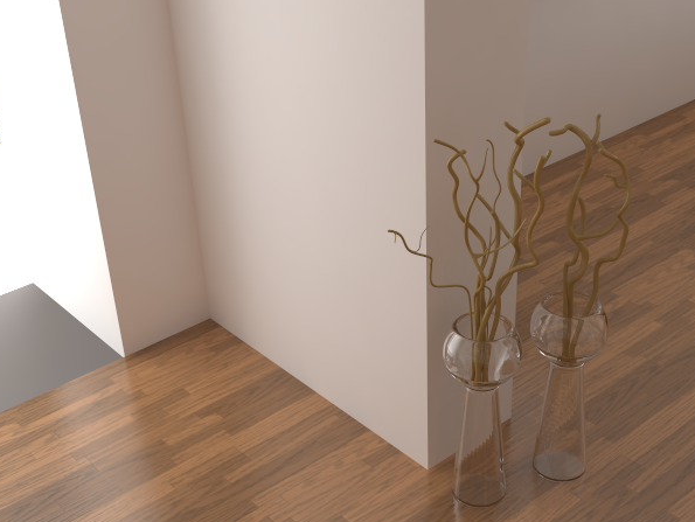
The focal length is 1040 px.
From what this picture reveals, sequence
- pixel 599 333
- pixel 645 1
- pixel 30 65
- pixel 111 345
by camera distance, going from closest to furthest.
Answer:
pixel 599 333
pixel 30 65
pixel 111 345
pixel 645 1

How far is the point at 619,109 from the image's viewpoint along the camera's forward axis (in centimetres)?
493

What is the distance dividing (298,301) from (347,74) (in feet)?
2.79

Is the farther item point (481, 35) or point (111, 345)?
point (111, 345)

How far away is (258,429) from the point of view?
10.3 feet

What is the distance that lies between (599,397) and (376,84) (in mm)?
1305

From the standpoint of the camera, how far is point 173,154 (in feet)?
11.0

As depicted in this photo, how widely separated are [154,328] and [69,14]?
1123 millimetres

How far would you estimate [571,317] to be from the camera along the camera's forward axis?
271cm

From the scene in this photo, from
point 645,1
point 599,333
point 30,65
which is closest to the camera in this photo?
point 599,333

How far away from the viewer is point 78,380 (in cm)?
342

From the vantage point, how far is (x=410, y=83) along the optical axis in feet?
7.96

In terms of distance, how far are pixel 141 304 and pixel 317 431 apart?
0.80 m

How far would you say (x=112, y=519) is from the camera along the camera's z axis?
283 cm

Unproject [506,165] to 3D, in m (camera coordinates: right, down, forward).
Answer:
(0.41, -0.25, 2.69)

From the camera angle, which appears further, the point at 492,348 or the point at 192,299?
the point at 192,299

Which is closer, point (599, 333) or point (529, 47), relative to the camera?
point (599, 333)

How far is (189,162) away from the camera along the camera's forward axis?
342 cm

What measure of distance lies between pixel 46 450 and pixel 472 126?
5.28 ft

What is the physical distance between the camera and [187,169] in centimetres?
342

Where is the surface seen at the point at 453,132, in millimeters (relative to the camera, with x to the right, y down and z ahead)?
(257, -310, 2511)

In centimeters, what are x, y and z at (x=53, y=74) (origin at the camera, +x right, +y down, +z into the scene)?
(-89, -57, 314)

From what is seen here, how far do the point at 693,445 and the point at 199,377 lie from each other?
1548 mm
